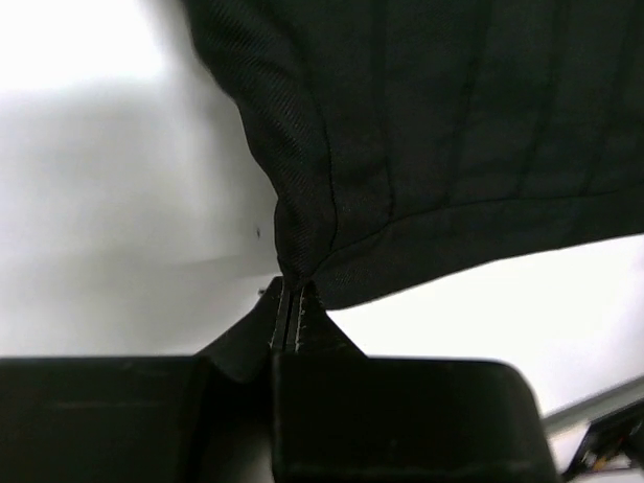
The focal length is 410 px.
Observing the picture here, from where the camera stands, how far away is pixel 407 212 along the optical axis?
194mm

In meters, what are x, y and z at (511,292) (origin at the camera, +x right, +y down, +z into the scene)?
(0.124, 0.033, 0.271)

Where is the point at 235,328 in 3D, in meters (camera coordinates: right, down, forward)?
(-0.020, 0.021, 0.096)

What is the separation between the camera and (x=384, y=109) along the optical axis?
16.9cm

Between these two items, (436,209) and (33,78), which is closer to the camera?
(33,78)

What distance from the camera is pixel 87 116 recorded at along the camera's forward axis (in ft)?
0.420

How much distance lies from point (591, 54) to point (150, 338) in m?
0.243

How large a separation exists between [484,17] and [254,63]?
10.0 centimetres

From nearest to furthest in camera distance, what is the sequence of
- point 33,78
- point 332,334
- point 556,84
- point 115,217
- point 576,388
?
point 332,334 → point 33,78 → point 115,217 → point 556,84 → point 576,388

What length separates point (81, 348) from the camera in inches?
6.39

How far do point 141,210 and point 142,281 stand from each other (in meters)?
0.031

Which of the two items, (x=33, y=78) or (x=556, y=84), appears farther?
(x=556, y=84)

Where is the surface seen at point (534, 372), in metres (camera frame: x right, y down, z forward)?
(0.173, 0.107, 0.336)

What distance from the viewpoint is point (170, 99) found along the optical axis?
5.37 inches

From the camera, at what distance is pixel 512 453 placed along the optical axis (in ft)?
0.096

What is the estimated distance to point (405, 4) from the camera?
15.2cm

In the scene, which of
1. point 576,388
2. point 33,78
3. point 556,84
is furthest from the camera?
point 576,388

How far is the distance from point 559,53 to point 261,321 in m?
0.187

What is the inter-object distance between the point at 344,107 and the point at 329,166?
24 millimetres

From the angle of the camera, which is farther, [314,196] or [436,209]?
[436,209]

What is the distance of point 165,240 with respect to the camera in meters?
0.157

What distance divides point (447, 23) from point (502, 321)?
7.80 inches

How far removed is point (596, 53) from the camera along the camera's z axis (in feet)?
0.653
